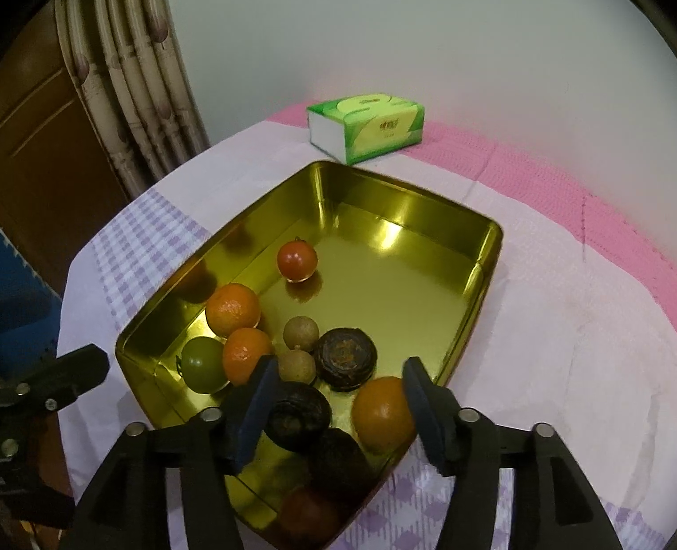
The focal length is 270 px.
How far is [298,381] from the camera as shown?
0.141m

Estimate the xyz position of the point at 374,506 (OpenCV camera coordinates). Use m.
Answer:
(0.020, 0.127, 0.110)

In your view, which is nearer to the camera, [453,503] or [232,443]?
[453,503]

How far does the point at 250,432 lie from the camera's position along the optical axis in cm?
7.4

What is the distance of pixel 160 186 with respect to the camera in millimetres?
351

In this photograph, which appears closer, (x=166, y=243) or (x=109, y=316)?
(x=109, y=316)

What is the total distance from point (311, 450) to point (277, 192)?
18.7cm

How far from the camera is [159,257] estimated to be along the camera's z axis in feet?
0.804

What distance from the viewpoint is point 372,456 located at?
0.129 meters

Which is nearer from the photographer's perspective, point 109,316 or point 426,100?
point 109,316

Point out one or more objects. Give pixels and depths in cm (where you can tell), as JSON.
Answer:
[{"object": "green tomato", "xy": [202, 365], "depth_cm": 14.0}, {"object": "red tomato", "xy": [296, 260], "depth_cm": 19.3}, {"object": "green tissue box", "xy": [366, 125], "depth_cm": 28.5}, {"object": "gold metal tray", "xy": [480, 274]}, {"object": "smooth orange", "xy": [381, 411], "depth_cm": 11.3}]

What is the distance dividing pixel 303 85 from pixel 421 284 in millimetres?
562

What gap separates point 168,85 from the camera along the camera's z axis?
0.703m

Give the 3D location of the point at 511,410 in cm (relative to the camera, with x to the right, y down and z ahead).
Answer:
(11.3, 8.6, 13.5)

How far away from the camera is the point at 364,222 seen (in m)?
0.245

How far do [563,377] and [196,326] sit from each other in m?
0.283

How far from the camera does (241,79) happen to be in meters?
0.605

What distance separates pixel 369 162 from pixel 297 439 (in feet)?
1.007
